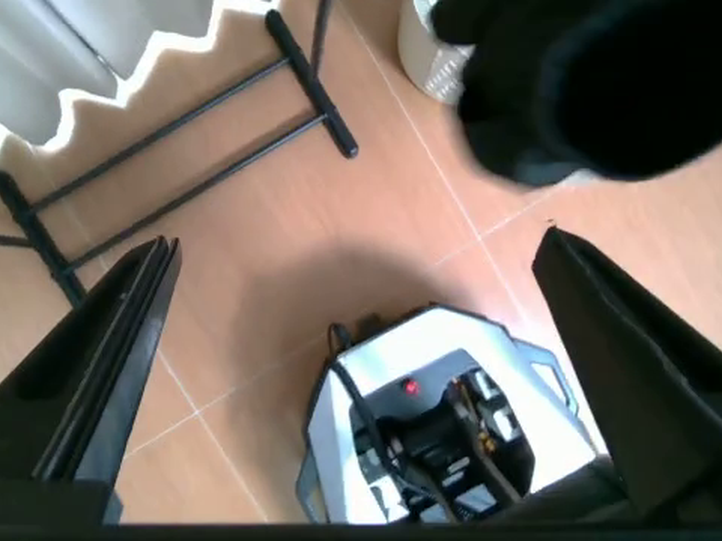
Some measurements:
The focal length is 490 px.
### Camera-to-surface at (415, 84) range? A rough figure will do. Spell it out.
One hundred twenty-six centimetres.

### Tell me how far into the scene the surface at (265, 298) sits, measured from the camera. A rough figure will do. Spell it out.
One hundred twenty-three centimetres.

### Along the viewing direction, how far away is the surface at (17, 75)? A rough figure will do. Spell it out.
Ninety-two centimetres.

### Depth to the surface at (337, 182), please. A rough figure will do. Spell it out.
One hundred twenty-five centimetres.

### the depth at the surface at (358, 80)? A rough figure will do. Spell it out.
One hundred twenty-five centimetres.

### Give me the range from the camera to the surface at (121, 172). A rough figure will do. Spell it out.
One hundred sixteen centimetres.

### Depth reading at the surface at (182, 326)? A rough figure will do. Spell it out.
One hundred twenty centimetres.

